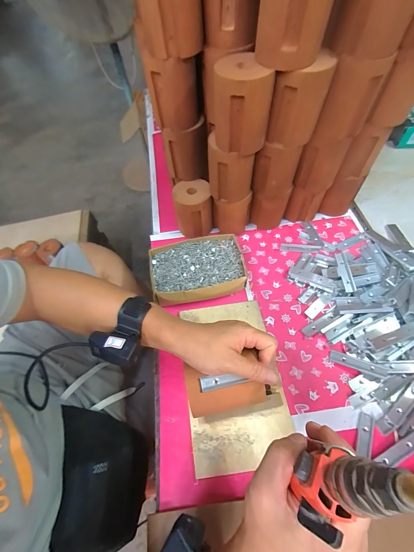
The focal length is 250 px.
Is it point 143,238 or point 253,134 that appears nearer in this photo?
point 253,134

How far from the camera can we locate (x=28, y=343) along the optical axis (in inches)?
19.21

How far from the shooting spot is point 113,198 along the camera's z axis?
1.620 meters

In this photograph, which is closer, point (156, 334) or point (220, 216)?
point (156, 334)

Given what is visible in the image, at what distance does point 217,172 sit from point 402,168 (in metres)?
0.507

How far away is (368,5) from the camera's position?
28.6 cm

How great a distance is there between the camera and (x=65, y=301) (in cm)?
35.2

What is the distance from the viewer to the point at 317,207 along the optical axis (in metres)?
0.543

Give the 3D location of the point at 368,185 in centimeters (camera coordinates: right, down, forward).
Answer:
(37.9, -21.2, 59.0)

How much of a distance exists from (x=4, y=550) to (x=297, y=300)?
0.466 m

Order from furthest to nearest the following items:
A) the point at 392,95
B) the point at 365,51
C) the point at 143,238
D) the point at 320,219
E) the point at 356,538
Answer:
the point at 143,238
the point at 320,219
the point at 392,95
the point at 365,51
the point at 356,538

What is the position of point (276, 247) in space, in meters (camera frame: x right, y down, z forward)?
(0.149, -0.060, 0.536)

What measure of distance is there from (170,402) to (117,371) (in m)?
0.188

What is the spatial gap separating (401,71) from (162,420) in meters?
0.601

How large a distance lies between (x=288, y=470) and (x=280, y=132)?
1.383 ft

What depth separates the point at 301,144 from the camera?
0.399 m

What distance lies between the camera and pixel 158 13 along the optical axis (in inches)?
12.71

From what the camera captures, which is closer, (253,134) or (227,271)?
(253,134)

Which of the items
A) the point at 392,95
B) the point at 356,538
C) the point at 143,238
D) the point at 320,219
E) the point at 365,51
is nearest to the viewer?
the point at 356,538

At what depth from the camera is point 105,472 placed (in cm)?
36.9

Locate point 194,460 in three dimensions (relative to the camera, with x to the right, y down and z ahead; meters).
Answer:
(-0.018, 0.255, 0.341)

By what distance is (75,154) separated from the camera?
6.087ft

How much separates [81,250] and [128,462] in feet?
1.370
